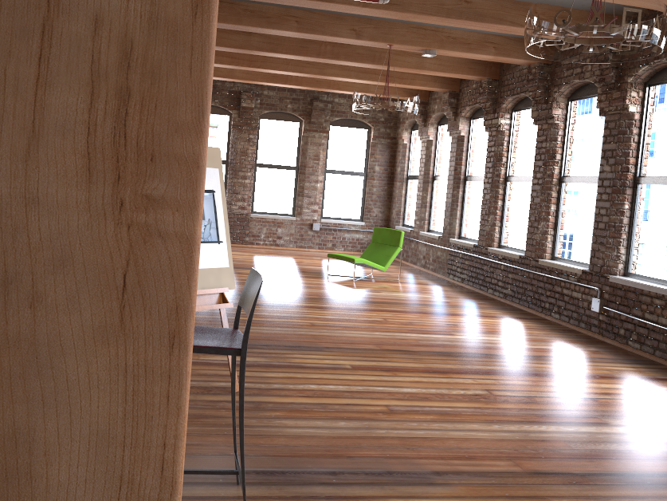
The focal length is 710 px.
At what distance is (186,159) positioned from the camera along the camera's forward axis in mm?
869

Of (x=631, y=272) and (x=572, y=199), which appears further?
(x=572, y=199)

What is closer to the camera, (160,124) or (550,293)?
(160,124)

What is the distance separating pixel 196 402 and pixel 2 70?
12.0 ft

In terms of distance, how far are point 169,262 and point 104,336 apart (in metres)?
0.12

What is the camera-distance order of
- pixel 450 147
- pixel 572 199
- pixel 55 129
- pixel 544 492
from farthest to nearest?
pixel 450 147, pixel 572 199, pixel 544 492, pixel 55 129

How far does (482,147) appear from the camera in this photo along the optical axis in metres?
11.2

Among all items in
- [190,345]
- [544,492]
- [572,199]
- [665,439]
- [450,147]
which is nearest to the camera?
[190,345]

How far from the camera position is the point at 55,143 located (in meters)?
0.83

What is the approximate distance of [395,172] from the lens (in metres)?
14.9

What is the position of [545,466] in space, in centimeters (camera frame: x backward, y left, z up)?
(-379, -111, -113)

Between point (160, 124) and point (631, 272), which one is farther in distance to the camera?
point (631, 272)

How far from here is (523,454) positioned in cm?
394

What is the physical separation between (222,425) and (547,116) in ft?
21.5

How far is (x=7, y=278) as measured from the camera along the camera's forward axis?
838 mm

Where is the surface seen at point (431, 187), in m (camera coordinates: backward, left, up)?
(-13.18, -1.82, 1.18)

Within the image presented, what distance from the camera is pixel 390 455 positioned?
12.2 ft

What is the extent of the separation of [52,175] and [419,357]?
537cm

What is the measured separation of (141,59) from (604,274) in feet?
24.6

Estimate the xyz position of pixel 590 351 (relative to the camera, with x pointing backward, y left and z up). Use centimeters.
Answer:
(-694, -246, -97)

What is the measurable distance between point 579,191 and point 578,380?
3.37m

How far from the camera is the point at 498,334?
24.2 feet

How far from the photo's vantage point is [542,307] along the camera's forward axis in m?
8.84
